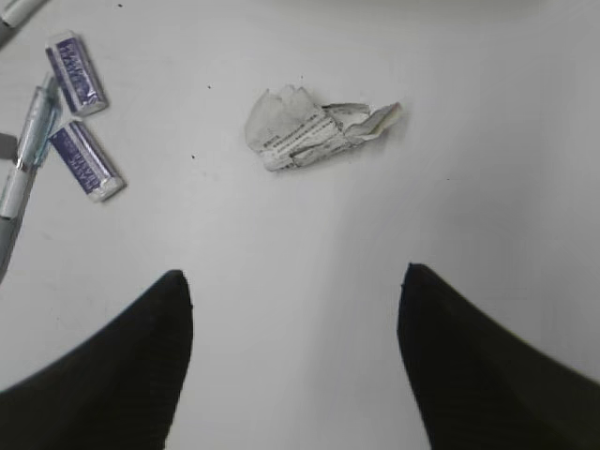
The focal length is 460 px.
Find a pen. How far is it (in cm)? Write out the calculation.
Position in the image: (32, 150)
Edge pixels: (9, 173), (33, 180)
Span in pixels = √((33 - 9)² + (180 - 173)²) = 25 px
Real span ≈ 1.5 cm
Distance = focal length · real span / span in pixels = 460 · 1.5 / 25 = 27.6 cm
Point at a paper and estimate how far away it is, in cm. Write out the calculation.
Position in the image: (292, 131)
Edge pixels: (245, 134), (401, 108)
Span in pixels = √((401 - 245)² + (134 - 108)²) = 158 px
Real span ≈ 9.5 cm
Distance = focal length · real span / span in pixels = 460 · 9.5 / 158 = 27.7 cm
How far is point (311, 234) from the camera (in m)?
0.29
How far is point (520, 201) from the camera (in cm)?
28.0
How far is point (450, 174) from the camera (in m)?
0.28
